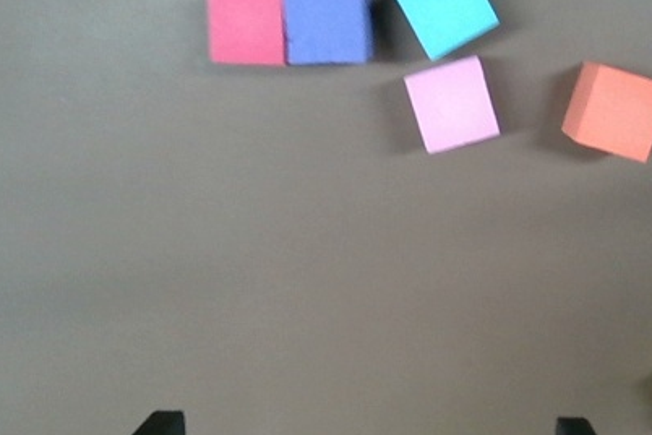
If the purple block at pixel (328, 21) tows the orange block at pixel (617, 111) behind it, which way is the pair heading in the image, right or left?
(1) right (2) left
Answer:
(2) left
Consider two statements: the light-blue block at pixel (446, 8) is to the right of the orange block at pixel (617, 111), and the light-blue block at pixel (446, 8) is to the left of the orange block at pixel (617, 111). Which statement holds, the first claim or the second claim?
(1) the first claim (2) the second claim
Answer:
(2) the second claim
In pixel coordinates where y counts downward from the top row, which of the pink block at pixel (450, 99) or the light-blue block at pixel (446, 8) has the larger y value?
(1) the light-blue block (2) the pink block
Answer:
(2) the pink block
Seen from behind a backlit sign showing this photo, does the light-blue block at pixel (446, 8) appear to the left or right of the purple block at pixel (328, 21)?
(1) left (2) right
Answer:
(1) left
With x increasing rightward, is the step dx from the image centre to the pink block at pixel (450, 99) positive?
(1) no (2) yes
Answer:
(2) yes
